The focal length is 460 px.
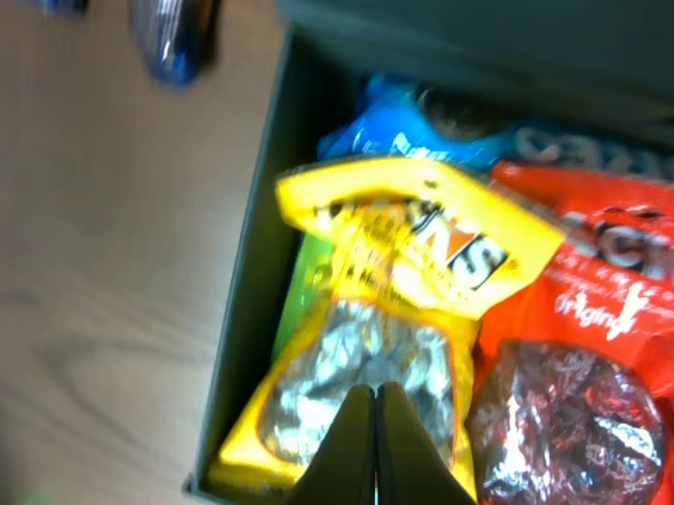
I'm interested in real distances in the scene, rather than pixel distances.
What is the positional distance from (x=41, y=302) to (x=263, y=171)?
0.667ft

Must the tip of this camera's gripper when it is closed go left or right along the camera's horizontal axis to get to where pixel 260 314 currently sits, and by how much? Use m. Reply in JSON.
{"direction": "left", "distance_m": 0.037}

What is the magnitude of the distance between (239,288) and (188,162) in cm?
10.8

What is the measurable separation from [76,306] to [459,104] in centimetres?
23.9

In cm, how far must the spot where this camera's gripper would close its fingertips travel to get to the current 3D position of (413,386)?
8.4

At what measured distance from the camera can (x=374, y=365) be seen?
0.575 feet

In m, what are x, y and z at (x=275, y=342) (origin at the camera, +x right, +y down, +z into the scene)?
(-0.027, 0.041, 0.210)

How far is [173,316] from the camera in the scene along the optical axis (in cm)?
26.2

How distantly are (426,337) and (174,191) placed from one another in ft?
0.501

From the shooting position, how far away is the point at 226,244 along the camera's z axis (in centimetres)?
24.6

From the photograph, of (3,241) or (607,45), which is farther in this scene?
(3,241)

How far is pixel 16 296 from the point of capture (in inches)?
11.06

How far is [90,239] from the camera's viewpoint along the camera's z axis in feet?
0.862

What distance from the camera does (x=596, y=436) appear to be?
164 mm

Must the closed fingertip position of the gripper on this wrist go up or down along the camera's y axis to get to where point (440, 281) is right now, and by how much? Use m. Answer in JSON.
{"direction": "up", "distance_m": 0.023}

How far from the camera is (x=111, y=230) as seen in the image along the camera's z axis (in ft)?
0.848

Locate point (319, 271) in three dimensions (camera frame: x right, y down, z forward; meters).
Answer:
(-0.007, 0.008, 0.192)

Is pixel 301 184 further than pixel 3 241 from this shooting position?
No

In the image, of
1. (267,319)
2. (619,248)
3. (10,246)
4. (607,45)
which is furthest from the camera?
(10,246)

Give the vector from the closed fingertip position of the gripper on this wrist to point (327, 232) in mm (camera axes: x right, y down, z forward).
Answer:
(-10, -42, 87)

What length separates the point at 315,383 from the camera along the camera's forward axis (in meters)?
0.173

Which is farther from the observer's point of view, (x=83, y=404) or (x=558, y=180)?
(x=83, y=404)

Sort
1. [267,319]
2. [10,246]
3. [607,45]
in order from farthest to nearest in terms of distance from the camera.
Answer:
[10,246], [267,319], [607,45]

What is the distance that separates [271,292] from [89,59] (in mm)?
161

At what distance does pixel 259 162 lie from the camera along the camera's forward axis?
150mm

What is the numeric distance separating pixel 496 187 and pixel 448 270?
3.7 centimetres

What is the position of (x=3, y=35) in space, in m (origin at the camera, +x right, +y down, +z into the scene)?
(-0.174, -0.113, 0.249)
